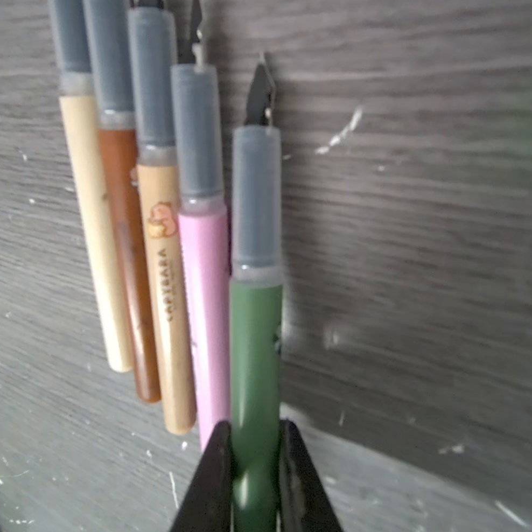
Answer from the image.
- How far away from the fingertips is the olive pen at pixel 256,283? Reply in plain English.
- Measured at the fingertips, my distance to the olive pen at pixel 256,283 is 0.044 metres.
